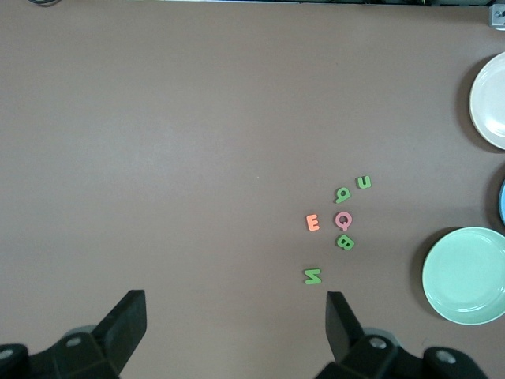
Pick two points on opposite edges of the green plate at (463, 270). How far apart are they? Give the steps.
True span ≈ 19.6 cm
Edges: (463, 228), (463, 324)
Apparent span = 324 - 228 = 96 px
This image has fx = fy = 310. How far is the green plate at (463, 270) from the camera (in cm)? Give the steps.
Distance from the camera = focal length × true span / apparent span = 310 × 19.6 / 96 = 63.3 cm
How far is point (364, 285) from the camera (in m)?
0.635
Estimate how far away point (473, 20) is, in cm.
61.0
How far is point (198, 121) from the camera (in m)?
0.621
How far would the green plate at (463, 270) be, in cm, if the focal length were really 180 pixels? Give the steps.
Distance from the camera = focal length × true span / apparent span = 180 × 19.6 / 96 = 36.8 cm
